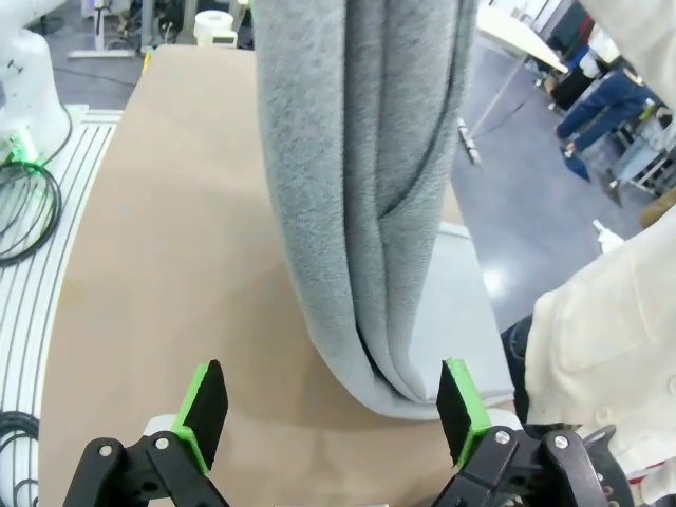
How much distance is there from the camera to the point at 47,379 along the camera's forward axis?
0.321 metres

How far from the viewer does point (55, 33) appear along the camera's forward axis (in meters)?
1.904

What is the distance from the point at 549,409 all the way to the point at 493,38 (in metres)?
1.703

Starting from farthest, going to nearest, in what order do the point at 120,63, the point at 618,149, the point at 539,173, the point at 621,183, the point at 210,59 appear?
the point at 618,149 > the point at 621,183 > the point at 539,173 > the point at 120,63 > the point at 210,59

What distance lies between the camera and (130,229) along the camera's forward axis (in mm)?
443

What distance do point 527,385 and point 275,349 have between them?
15.36 inches

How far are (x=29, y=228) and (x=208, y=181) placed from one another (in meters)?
0.375

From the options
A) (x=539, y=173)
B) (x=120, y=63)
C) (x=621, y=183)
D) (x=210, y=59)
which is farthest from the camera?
(x=621, y=183)

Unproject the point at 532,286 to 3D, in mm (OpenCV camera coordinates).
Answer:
(1046, 119, 1878)

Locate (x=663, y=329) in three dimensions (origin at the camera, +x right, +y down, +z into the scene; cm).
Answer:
(38.0, 7.5, 32.6)

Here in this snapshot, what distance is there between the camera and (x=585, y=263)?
2.150 m

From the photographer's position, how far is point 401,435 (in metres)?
0.414

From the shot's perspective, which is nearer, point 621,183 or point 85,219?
point 85,219

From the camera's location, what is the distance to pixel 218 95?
0.622 m

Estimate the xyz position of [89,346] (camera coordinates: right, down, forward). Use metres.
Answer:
(-0.275, 0.091, 0.357)

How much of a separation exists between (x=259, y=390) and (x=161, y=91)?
53.9cm

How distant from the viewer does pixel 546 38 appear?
3.330 metres

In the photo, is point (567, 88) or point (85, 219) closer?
point (85, 219)

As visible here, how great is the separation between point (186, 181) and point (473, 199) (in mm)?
1885

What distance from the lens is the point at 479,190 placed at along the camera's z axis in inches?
84.30

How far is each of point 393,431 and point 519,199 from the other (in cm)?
221.2

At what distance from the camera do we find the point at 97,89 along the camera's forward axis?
5.685 feet

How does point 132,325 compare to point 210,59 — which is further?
point 210,59
